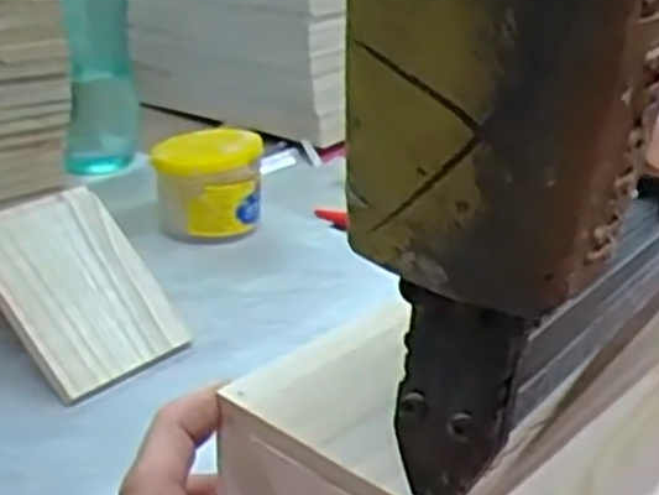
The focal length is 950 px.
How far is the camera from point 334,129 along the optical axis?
939mm

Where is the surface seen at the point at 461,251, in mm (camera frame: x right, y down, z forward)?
(27, 1, 193)

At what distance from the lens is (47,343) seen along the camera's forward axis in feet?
1.667

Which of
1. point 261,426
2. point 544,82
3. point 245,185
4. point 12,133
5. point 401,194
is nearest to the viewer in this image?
point 544,82

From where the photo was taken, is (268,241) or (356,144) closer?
(356,144)

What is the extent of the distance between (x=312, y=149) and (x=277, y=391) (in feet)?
2.182

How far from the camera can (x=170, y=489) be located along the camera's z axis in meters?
0.269

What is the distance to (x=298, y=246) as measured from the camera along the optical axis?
69.8 cm

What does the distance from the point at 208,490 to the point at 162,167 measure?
0.401 meters

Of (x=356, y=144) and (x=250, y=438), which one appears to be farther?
(x=250, y=438)

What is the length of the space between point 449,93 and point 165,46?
926 millimetres

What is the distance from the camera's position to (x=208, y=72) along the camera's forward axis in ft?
3.357

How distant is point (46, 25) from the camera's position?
53.1cm

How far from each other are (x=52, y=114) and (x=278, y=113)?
430mm

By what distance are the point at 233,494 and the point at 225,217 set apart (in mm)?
395

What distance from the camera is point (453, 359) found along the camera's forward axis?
226mm

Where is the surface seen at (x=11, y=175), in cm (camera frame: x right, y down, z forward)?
(-18.4, -4.2, 55.2)

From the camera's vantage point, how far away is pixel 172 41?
105.1 cm

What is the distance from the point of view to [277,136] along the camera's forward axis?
981 millimetres

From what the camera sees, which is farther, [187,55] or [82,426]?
[187,55]

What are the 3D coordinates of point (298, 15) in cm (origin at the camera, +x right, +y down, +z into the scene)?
(-2.9, -22.0, 90.6)

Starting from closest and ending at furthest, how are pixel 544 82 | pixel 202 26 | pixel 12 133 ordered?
1. pixel 544 82
2. pixel 12 133
3. pixel 202 26

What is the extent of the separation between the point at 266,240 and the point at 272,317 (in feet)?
0.393
